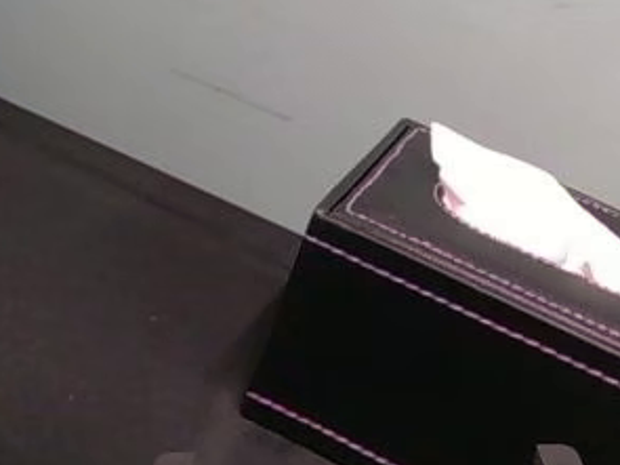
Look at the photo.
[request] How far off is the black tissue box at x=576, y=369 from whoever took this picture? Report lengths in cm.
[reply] The black tissue box at x=576, y=369 sits about 27 centimetres away.
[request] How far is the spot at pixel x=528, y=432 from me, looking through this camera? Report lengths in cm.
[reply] Its depth is about 28 centimetres.
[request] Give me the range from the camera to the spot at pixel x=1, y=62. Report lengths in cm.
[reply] 79 centimetres, roughly.
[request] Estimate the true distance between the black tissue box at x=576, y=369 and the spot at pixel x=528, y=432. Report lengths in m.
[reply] My estimate is 0.03 metres.
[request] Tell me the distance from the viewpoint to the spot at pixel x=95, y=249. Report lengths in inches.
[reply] That's 15 inches.
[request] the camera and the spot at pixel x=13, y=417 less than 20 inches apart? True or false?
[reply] true
